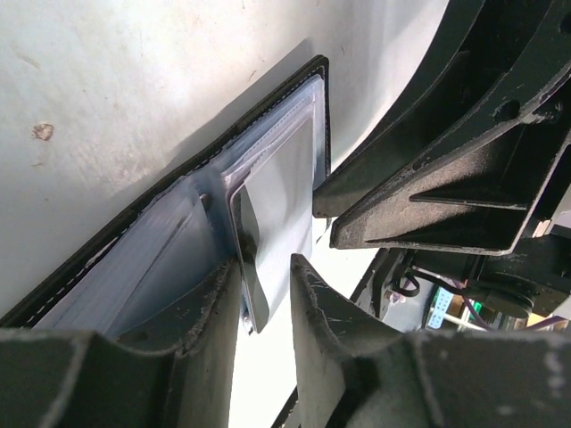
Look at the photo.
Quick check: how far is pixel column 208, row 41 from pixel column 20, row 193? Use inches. Roughly 2.6 inches in a straight line.
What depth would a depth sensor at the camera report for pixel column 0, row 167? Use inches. It's roughly 3.0 inches from the lens.
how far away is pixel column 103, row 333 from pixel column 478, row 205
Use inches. My estimate is 5.9 inches.
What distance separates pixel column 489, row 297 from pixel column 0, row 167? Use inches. About 15.8 inches, straight-line.
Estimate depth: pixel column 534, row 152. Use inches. Looks like 6.3 inches.
